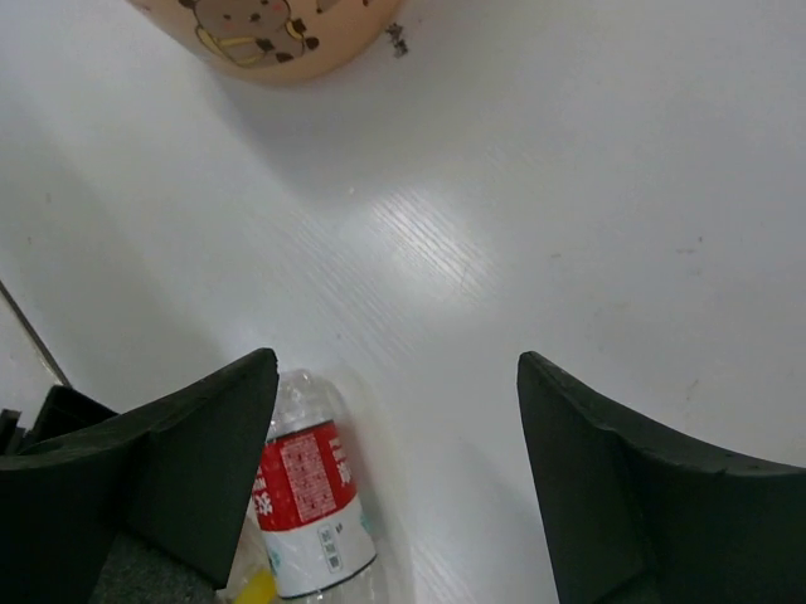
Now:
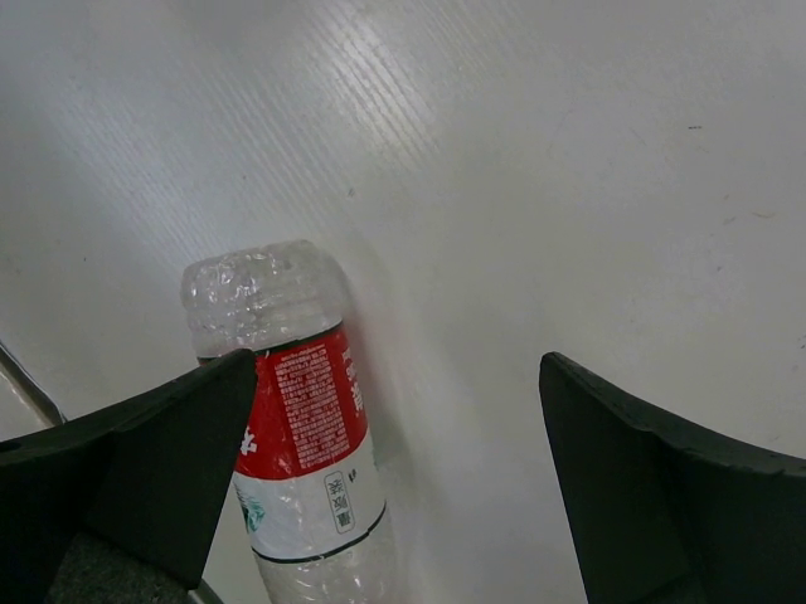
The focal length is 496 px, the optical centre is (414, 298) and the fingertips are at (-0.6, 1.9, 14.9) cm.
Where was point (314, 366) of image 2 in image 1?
[306, 448]
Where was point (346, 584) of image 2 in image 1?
out of view
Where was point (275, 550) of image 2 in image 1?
[287, 588]
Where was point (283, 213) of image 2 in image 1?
[295, 354]
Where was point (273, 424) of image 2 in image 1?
[281, 490]
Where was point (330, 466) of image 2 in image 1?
[321, 519]
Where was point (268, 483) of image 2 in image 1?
[280, 534]
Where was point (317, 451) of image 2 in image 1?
[311, 508]
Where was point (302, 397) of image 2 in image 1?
[298, 469]
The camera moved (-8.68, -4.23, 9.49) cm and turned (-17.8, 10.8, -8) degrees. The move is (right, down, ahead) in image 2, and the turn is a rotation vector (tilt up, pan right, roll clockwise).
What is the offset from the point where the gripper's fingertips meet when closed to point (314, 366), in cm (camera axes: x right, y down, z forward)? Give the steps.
Match in image 1: (306, 448)
Lens distortion: small
Without the rotation = (306, 448) rotated by (17.8, -10.8, 8) degrees = (199, 271)
Shift in x = 199 - 314 = -115 px
Pixels from centre = 199 - 414 = -215 px
Depth = (focal length * move right - pixels from centre * move ahead) / shift = (496 * (-8.68) - (-215) * 9.49) / (-115) = (-4305.28 - (-2040.35)) / (-115) = -2264.93 / (-115) = 19.7 cm
Right of the camera = (x - centre x) * depth / focal length = (314 - 414) * 19.7 / 496 = -4.0 cm
Down from the camera = (y - centre y) * depth / focal length = (366 - 298) * 19.7 / 496 = 2.7 cm
Offset = (right, down, depth) - fingertips = (-4.0, 2.7, 19.7) - (-0.6, 1.9, 14.9) = (-3.4, 0.8, 4.8) cm
If I closed now, would that point be between the fingertips? no
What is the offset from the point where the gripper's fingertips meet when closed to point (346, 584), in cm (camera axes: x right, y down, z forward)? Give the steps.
Match in image 1: out of view, so can't triangulate
Depth: about 21.0 cm
Right of the camera: about -2.9 cm
Down from the camera: about 12.3 cm
Offset = (right, down, depth) - fingertips = (-2.9, 12.3, 21.0) - (-0.6, 1.9, 14.9) = (-2.3, 10.4, 6.1) cm
If I closed now, would that point be between the fingertips? no
